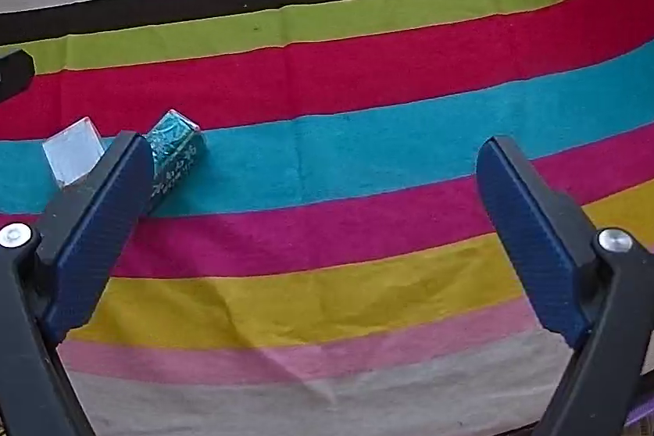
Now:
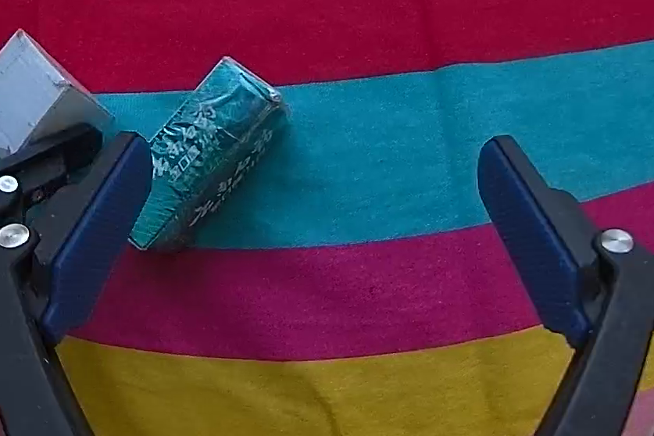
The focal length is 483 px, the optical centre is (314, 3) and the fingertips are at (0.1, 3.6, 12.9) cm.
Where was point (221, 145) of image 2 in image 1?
[168, 152]
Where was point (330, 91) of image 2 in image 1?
[230, 131]
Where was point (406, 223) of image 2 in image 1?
[272, 201]
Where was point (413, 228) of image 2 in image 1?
[276, 204]
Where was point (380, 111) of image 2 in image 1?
[259, 141]
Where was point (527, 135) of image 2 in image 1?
[346, 155]
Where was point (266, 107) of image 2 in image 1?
[193, 133]
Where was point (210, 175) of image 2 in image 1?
[161, 168]
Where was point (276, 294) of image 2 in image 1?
[197, 240]
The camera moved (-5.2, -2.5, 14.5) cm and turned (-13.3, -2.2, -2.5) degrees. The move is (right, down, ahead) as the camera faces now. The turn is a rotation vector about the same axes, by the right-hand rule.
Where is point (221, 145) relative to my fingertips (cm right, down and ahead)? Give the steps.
Same point in image 1: (168, 152)
Lens distortion: too large to triangulate
Depth by eye ≈ 14.7 cm
Right of the camera ≈ -2.9 cm
Down from the camera ≈ 4.5 cm
From the fingertips = (right, down, depth) - fingertips = (-2.9, 4.5, 14.7) - (0.1, 3.6, 12.9) = (-3.0, 0.9, 1.8) cm
If I closed now, would that point be between the fingertips? maybe
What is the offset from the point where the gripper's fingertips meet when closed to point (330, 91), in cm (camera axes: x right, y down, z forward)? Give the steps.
Same point in image 1: (230, 131)
Lens distortion: small
Without the rotation = (230, 131) rotated by (13.3, 2.2, 2.5) degrees = (249, 12)
Shift in x = 249 - 330 = -81 px
Pixels from centre = 249 - 314 = -65 px
Depth = (focal length × move right - pixels from centre × move ahead) / shift = (483 × (-5.2) - (-65) × 14.5) / (-81) = (-2511.6 - (-942.5)) / (-81) = -1569.1 / (-81) = 19.4 cm
Right of the camera = (x - centre x) × depth / focal length = (330 - 314) × 19.4 / 483 = 0.6 cm
Down from the camera = (y - centre y) × depth / focal length = (91 - 3) × 19.4 / 483 = 3.5 cm
From the fingertips = (right, down, depth) - fingertips = (0.6, 3.5, 19.4) - (0.1, 3.6, 12.9) = (0.5, -0.1, 6.5) cm
If I closed now, would that point be between the fingertips? no
